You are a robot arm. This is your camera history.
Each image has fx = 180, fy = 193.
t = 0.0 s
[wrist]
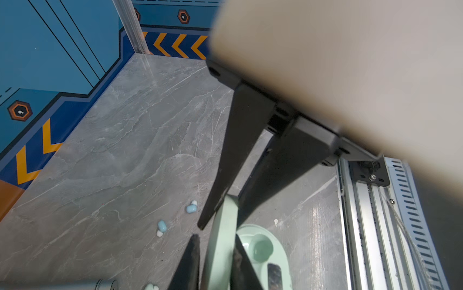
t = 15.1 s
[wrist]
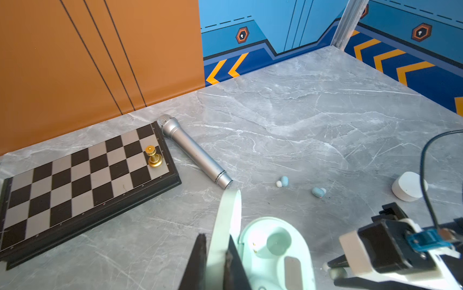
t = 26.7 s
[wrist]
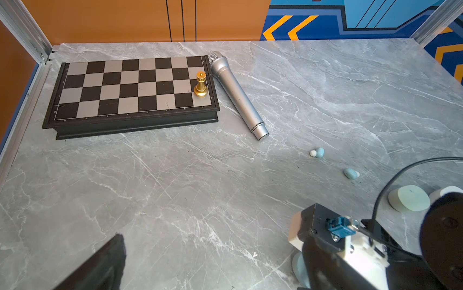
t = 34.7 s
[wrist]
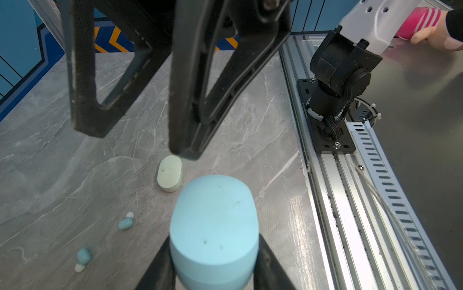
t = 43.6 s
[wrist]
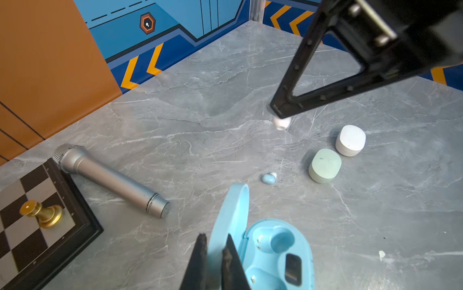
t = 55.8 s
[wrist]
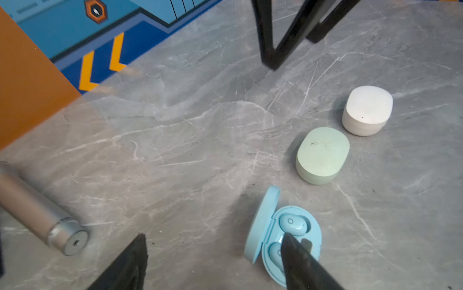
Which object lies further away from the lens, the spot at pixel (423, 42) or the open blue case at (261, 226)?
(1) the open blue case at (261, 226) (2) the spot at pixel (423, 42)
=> (2)
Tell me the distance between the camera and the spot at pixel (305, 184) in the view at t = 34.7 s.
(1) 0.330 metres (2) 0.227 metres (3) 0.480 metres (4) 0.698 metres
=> (1)
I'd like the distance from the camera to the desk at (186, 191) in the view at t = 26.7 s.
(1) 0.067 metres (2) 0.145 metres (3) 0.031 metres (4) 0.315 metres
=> (4)
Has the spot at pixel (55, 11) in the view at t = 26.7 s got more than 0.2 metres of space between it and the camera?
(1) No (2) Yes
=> (2)
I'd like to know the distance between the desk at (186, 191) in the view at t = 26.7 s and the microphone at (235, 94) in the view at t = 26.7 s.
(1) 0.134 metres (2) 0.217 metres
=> (2)
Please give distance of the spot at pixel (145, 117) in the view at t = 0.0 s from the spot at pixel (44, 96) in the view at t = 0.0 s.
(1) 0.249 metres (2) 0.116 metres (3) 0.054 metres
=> (1)
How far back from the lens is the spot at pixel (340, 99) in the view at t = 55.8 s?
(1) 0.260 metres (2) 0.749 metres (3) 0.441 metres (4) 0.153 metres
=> (1)
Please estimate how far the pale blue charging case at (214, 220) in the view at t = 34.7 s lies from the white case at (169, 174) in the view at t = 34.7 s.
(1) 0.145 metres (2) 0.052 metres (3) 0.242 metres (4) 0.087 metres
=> (3)
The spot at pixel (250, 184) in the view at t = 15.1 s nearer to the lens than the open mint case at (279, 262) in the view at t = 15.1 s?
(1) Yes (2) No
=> (2)
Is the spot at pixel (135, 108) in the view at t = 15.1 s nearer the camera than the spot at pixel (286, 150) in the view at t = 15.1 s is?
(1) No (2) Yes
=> (1)
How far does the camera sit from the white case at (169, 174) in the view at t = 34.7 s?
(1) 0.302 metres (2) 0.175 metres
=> (1)
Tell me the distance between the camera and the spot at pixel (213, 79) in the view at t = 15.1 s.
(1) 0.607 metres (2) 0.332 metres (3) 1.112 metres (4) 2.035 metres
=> (1)
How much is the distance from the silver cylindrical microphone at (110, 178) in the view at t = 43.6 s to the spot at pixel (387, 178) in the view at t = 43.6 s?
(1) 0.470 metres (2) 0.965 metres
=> (1)
